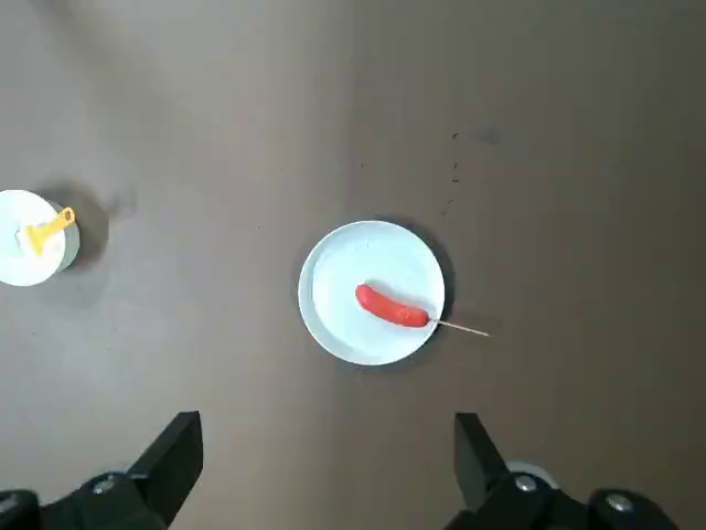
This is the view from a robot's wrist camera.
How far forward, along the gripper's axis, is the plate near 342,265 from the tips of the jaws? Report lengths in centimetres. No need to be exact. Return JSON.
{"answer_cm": 40}

